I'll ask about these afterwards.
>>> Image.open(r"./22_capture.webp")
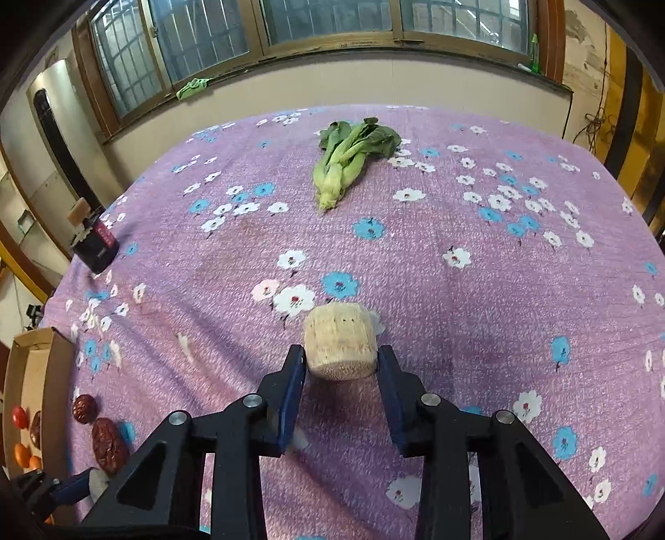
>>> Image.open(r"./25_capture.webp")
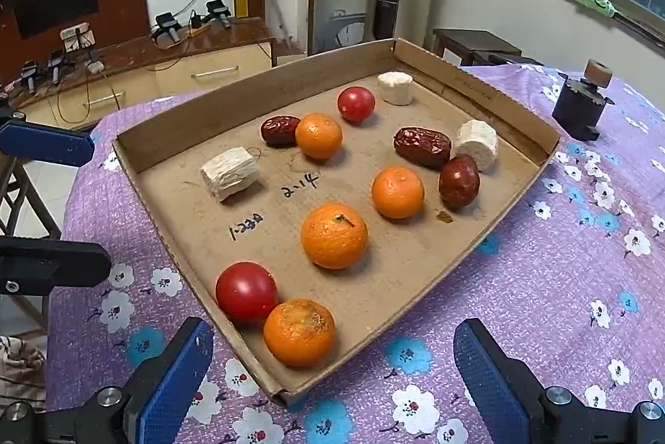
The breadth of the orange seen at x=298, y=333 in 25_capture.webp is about 32 millimetres.
